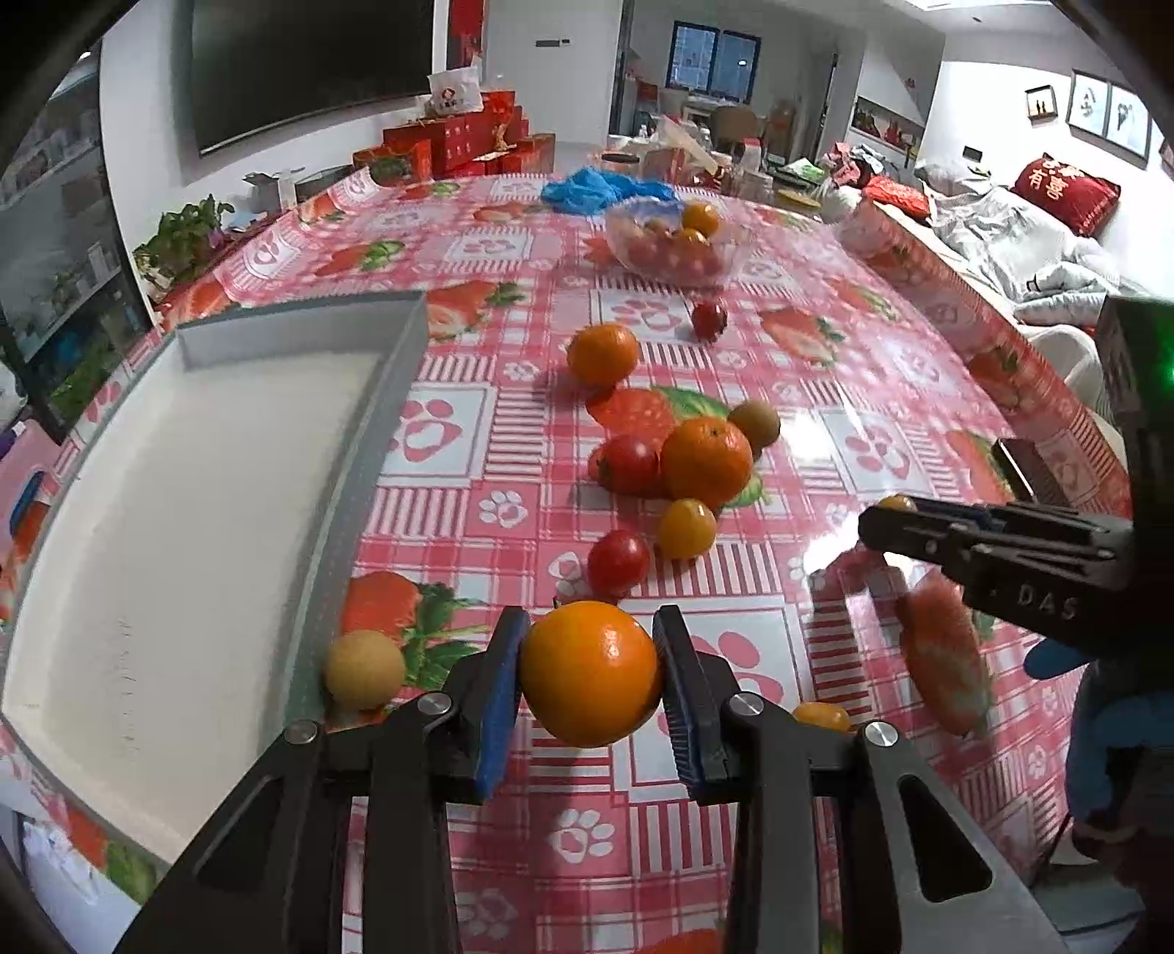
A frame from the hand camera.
deeper of the red tomato at 617,561 and the large orange at 605,352 ... the large orange
width across the large orange at 605,352 ... 0.036 meters
the red tomato at 617,561_width ... 0.024 meters
